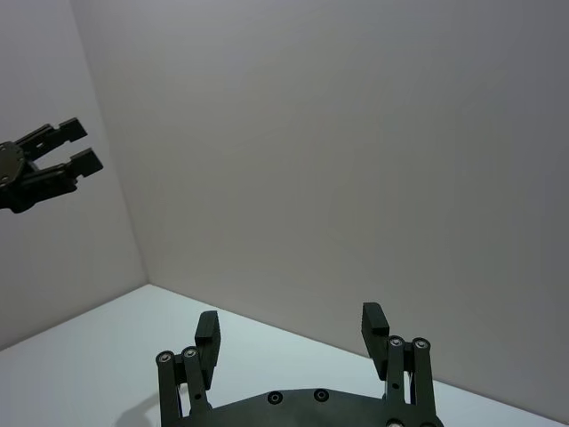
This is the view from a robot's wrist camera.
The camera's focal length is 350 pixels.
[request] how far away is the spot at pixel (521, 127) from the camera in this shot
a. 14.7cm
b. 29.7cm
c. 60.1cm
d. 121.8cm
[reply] b
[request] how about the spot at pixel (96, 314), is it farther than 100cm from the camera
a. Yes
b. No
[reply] b
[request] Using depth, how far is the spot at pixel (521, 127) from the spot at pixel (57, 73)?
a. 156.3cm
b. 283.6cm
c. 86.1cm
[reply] c
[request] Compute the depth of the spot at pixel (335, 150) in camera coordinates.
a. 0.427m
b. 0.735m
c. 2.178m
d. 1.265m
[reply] a
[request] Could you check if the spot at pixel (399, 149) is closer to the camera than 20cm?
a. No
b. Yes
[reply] a
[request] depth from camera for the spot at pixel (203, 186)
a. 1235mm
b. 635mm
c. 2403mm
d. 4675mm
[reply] b
